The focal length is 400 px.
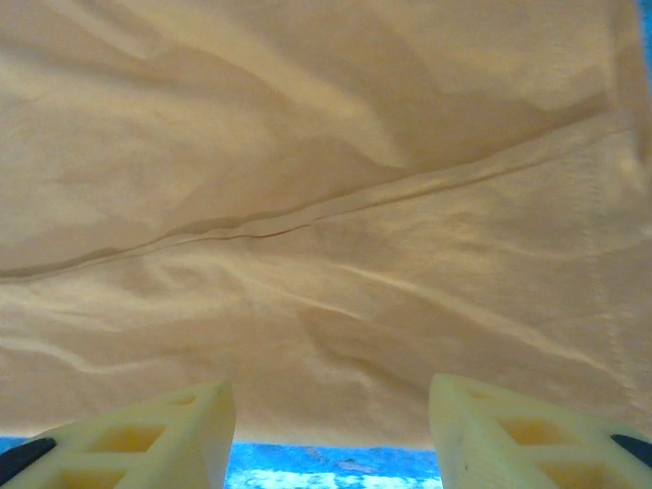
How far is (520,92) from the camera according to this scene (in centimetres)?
14.9

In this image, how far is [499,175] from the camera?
0.497 ft

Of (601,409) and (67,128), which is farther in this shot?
(67,128)

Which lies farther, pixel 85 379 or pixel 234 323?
pixel 85 379

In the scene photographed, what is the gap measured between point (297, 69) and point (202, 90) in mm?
50

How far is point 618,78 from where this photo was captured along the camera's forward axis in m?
0.14

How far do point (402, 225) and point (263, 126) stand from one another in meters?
0.08

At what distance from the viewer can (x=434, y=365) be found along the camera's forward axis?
0.523ft

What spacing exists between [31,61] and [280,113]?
0.16 metres

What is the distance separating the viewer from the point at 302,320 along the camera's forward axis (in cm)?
17.7

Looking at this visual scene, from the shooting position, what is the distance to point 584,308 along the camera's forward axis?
0.469 feet

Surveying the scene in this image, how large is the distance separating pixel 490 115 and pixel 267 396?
0.15 m

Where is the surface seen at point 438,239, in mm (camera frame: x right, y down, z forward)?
(44, -2, 159)

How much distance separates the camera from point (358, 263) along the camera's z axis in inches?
6.65

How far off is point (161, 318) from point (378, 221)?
0.12m

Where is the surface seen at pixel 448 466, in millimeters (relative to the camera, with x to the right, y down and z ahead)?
(25, 46, 81)

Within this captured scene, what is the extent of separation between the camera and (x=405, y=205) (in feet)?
0.53

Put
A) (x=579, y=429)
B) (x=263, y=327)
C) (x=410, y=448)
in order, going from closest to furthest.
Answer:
(x=579, y=429)
(x=410, y=448)
(x=263, y=327)

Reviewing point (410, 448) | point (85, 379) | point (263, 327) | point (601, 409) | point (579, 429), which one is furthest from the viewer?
point (85, 379)

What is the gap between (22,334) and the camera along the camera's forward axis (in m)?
0.23

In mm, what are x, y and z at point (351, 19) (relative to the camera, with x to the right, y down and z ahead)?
(10, -96, 168)

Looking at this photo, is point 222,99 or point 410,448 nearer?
point 410,448
